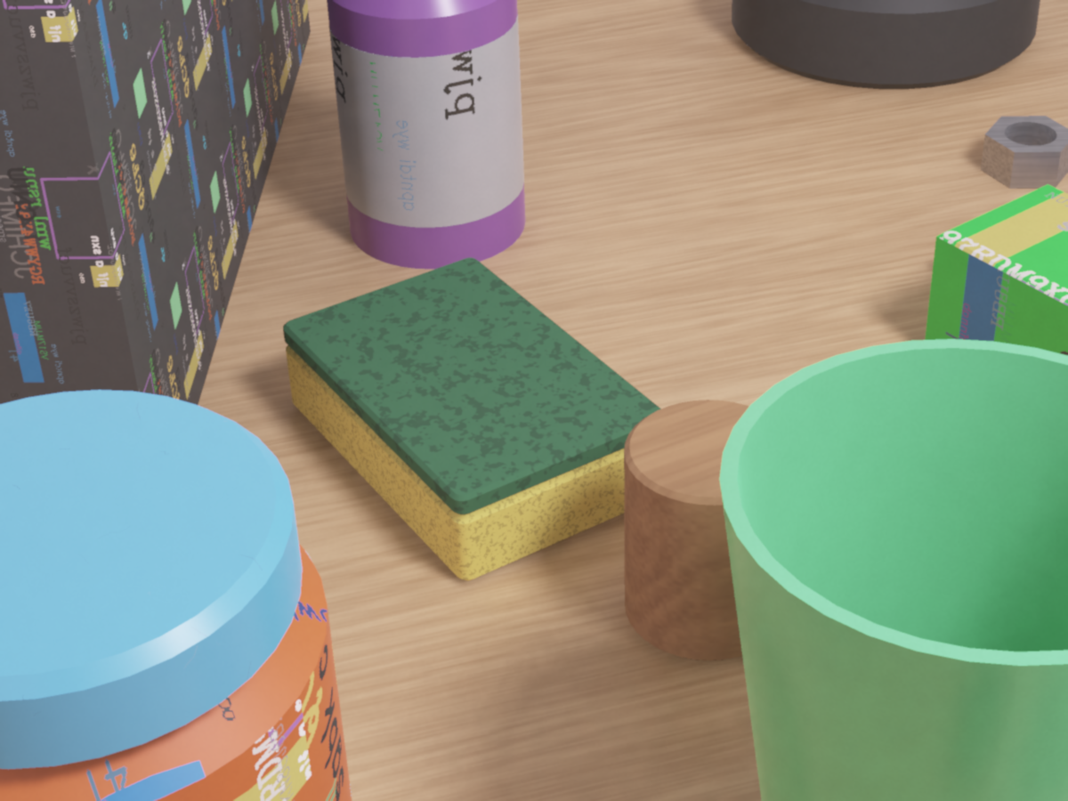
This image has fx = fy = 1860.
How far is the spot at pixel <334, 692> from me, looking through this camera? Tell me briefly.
It's about 25.4 cm away.
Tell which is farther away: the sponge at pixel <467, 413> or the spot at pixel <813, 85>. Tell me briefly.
Farther: the spot at pixel <813, 85>
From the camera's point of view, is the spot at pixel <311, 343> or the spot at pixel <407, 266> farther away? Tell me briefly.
the spot at pixel <407, 266>
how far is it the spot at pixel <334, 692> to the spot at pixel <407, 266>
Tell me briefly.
About 33.6 cm, straight-line.
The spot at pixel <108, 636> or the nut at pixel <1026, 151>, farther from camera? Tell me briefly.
The more distant is the nut at pixel <1026, 151>.
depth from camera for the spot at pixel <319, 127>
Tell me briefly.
It's roughly 66.0 cm from the lens.
